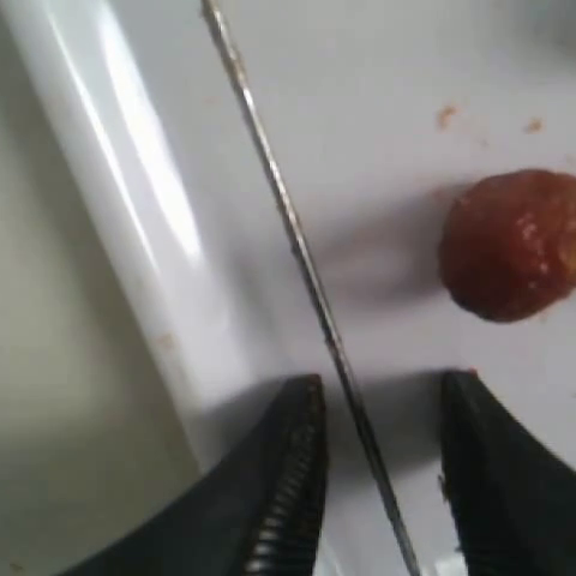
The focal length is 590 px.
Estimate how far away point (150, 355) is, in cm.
11.8
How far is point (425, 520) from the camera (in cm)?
13.0
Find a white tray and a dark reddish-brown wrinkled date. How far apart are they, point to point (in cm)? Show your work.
White tray: pixel (354, 81), depth ≈ 10.2 cm
Dark reddish-brown wrinkled date: pixel (516, 243), depth ≈ 8.8 cm
Difference in the image plane ≈ 3.7 cm
Depth difference = 10.2 - 8.8 = 1.4 cm
Total distance = √(difference in the image plane² + depth difference²) = √(3.7² + 1.4²) = 4.0 cm
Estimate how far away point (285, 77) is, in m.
0.101
